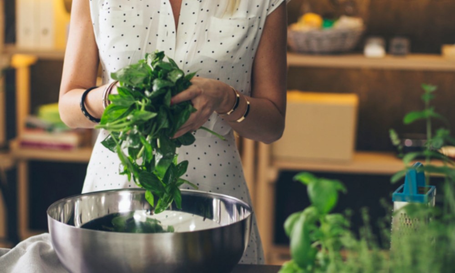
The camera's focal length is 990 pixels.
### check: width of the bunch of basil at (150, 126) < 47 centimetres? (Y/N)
Y

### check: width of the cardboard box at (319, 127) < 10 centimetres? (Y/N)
N

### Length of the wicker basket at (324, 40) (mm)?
275 millimetres.

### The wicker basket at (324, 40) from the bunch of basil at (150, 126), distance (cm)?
roughly 206.5 centimetres

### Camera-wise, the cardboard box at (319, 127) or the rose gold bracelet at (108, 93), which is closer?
The rose gold bracelet is nearer the lens.

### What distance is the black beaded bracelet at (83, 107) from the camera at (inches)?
That's 87.6 inches.

